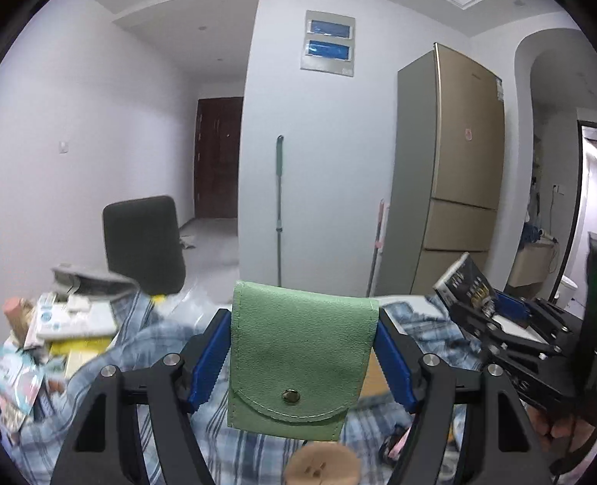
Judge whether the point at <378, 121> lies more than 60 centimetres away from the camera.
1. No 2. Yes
2
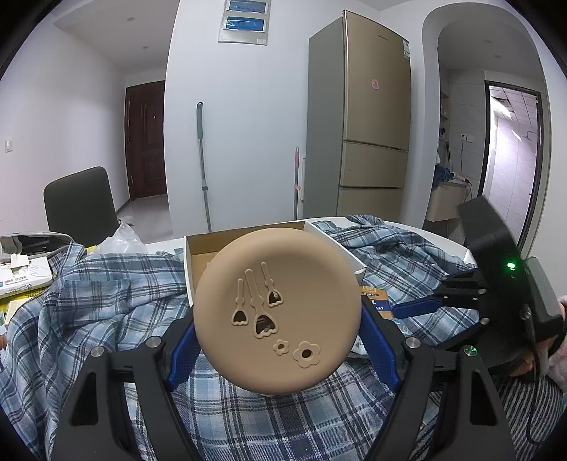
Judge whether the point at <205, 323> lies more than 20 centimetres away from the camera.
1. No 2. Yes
1
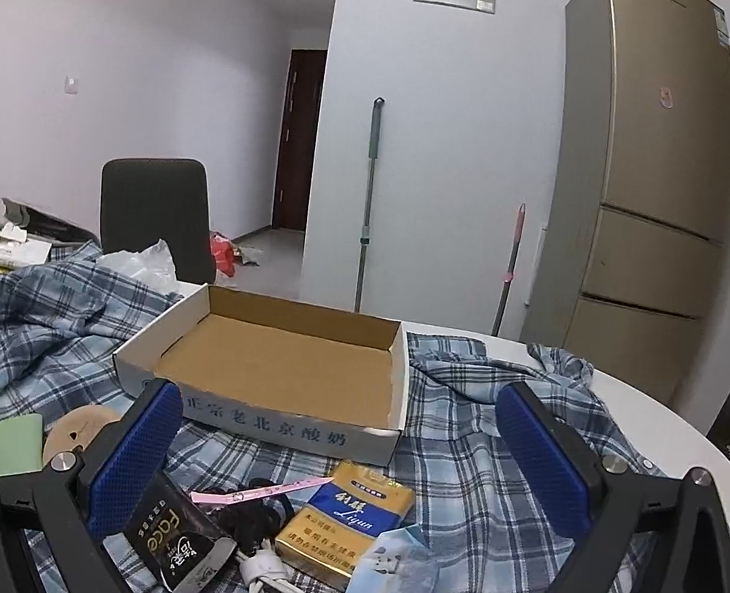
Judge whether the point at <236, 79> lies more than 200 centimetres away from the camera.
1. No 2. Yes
2
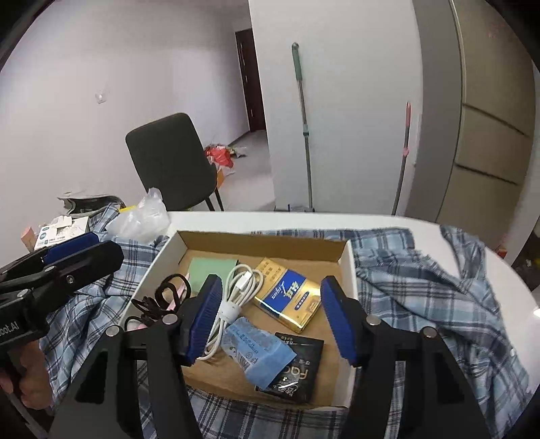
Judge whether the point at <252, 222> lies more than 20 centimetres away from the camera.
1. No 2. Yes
2
